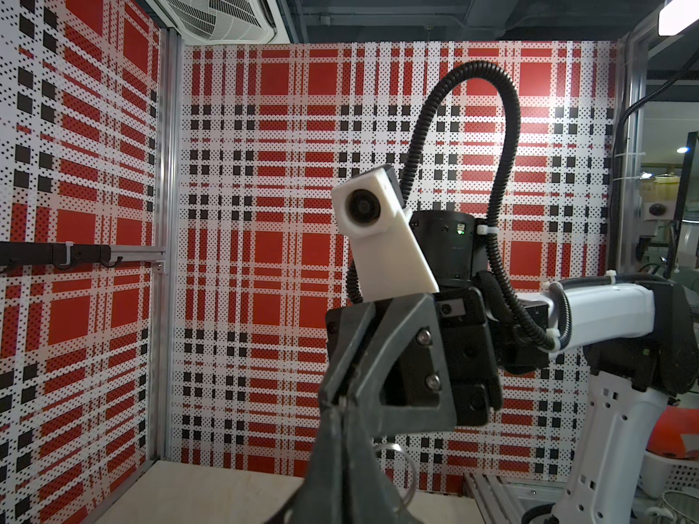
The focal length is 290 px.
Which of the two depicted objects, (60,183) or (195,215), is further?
(195,215)

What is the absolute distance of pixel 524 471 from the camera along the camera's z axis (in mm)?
685

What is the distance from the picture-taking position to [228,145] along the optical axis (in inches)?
27.53

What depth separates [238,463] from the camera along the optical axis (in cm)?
72.5

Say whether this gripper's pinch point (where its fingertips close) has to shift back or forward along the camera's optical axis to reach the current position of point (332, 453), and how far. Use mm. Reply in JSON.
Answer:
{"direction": "back", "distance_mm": 21}

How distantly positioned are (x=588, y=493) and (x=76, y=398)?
31.67 inches

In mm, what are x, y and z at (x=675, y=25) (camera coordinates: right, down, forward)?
(572, -391, 530)

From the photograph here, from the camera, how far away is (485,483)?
660 millimetres

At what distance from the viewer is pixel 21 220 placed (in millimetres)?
416

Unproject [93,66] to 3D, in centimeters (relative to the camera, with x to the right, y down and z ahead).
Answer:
(-45.5, -32.5, 50.8)

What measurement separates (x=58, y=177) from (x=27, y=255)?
0.455ft

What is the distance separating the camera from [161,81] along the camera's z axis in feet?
2.21

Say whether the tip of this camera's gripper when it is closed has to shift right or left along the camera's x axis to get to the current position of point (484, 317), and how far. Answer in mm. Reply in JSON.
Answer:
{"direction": "right", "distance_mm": 79}

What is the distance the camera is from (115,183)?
569 millimetres

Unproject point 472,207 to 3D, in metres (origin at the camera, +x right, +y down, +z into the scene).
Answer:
(0.278, -0.115, 0.673)

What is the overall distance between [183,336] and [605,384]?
809 millimetres

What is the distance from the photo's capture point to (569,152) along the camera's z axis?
66.0 cm

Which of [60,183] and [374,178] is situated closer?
[374,178]

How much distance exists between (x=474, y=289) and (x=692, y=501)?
773mm

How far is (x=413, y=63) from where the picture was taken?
0.67 metres

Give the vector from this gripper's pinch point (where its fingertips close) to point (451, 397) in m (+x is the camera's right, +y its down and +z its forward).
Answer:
(0.057, 0.017, 0.063)

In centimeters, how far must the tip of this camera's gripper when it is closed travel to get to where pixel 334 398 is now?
1.5

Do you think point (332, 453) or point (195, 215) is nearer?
point (332, 453)

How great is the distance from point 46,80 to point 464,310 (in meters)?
0.65

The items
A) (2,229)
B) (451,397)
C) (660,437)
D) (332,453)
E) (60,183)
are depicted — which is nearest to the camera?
(332,453)

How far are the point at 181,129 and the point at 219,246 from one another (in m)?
0.28

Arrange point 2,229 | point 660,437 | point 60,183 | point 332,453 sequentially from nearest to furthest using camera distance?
point 332,453 < point 2,229 < point 60,183 < point 660,437
